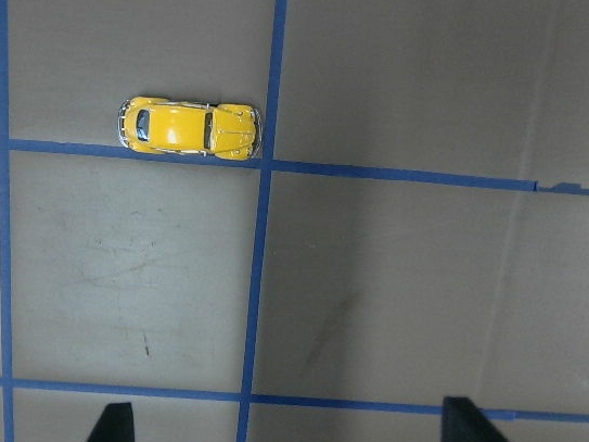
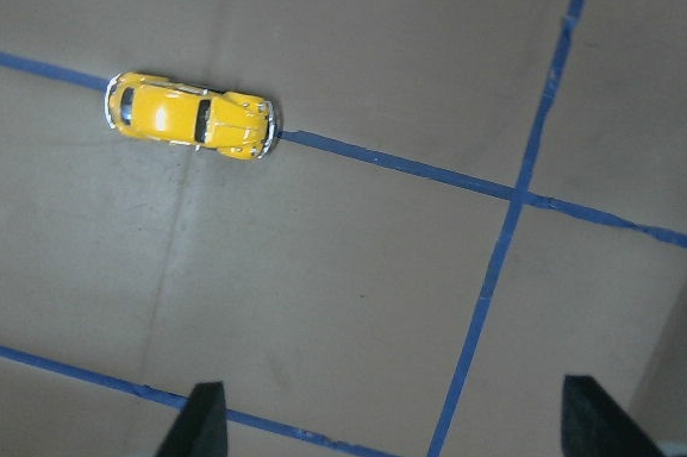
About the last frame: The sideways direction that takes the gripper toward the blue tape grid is right.
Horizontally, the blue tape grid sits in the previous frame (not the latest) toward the left.
